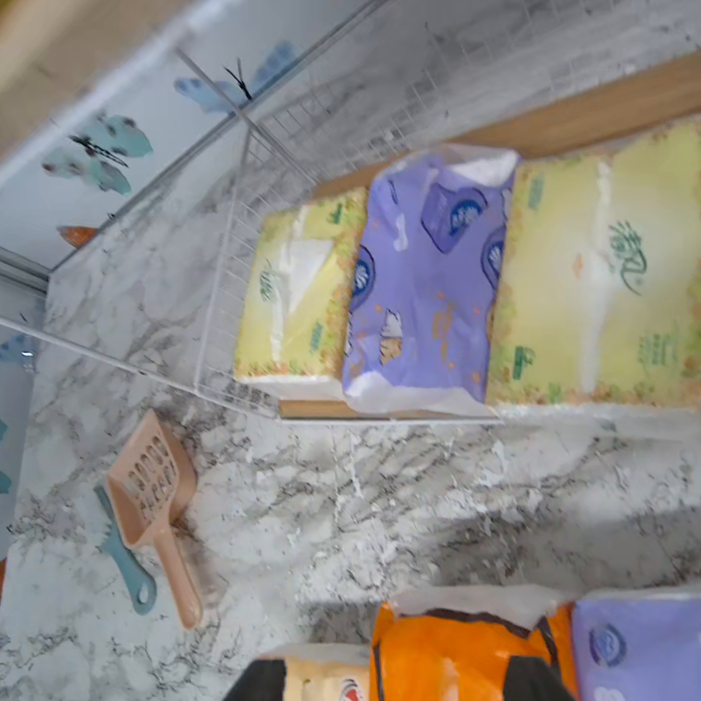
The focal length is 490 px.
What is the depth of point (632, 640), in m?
0.18
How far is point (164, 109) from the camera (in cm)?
56.1
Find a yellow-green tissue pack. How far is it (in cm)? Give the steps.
Location: (609, 299)
Opposite edges: (601, 416), (619, 145)
Span in pixels = √((619 - 601)² + (416 - 145)²) = 272 px
Actual span ≈ 11.6 cm
Distance = focal length × actual span / span in pixels = 490 × 11.6 / 272 = 20.9 cm
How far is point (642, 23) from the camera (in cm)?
29.7
